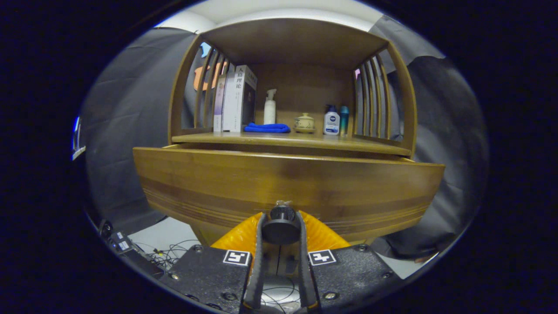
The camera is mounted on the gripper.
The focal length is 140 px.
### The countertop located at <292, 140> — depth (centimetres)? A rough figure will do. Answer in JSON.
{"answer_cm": 23}

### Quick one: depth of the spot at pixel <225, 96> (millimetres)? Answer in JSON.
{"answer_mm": 395}

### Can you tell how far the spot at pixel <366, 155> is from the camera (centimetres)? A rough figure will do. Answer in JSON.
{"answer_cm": 24}

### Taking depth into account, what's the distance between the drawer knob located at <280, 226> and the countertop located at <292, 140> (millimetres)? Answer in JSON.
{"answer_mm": 161}

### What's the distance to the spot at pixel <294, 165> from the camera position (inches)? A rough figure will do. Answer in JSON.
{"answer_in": 5}

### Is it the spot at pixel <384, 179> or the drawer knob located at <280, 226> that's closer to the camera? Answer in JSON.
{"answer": "drawer knob located at <280, 226>"}

